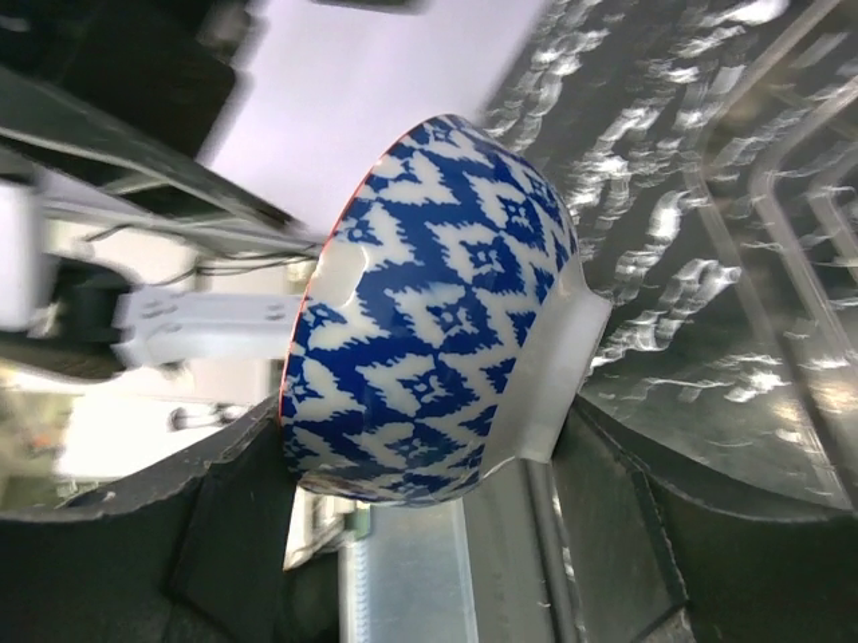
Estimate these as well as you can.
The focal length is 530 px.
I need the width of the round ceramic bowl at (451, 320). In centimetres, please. To fit around the round ceramic bowl at (451, 320), the fingers should spread 7 centimetres.
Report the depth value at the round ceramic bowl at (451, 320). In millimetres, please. Measured from the camera, the round ceramic bowl at (451, 320) is 108 millimetres away.
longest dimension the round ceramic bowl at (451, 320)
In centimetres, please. From one end to the other, the round ceramic bowl at (451, 320) is roughly 10 centimetres.
